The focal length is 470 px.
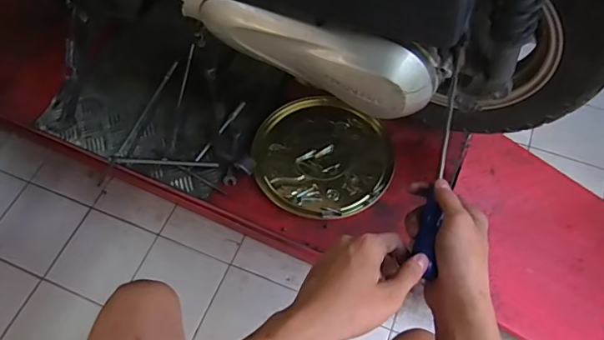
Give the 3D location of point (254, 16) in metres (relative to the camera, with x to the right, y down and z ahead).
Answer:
(-0.065, -0.208, 0.637)

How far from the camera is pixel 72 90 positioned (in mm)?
768

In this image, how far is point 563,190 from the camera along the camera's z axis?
1.152 meters

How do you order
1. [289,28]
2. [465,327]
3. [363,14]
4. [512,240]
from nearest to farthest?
[465,327], [363,14], [289,28], [512,240]

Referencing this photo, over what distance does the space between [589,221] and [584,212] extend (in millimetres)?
24

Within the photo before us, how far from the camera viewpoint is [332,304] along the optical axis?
1.182 ft

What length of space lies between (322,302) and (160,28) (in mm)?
802

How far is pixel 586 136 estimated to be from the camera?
4.176ft

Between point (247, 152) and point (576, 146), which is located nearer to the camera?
point (247, 152)

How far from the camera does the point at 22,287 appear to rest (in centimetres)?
109.9

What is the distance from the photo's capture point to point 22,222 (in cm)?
119.1

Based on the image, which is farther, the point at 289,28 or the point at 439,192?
the point at 289,28

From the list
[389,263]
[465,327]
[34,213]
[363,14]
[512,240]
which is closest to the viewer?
[465,327]

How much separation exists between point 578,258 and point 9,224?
4.521ft

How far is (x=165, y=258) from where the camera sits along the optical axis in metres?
1.141

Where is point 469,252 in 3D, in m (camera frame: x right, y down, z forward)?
(0.144, 0.072, 0.406)

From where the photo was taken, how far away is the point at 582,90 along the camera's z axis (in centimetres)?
65.8

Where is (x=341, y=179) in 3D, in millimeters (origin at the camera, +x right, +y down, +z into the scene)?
(72, 17, 857)

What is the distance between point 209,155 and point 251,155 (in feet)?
0.263

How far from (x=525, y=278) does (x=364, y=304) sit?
791 mm

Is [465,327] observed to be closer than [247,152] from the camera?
Yes

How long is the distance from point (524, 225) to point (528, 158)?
0.587ft

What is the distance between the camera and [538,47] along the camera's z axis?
67.9 centimetres
